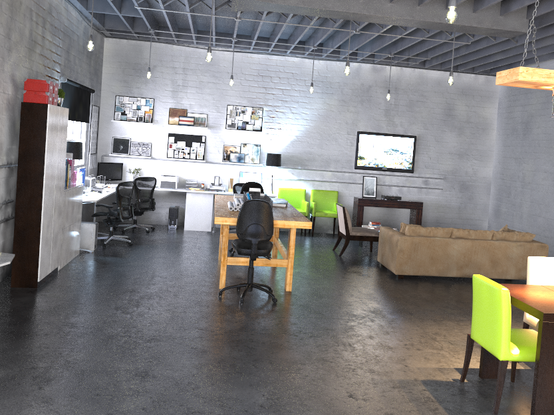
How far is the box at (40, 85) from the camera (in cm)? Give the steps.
Edge pixels: (24, 84), (53, 87)
True size ≈ 32.7 cm
Size in the image = √((53 − 24)² + (87 − 84)²) = 29 px
Focal length ≈ 590 px
Depth = focal length × true size / size in the image = 590 × 32.7 / 29 = 665.3 cm
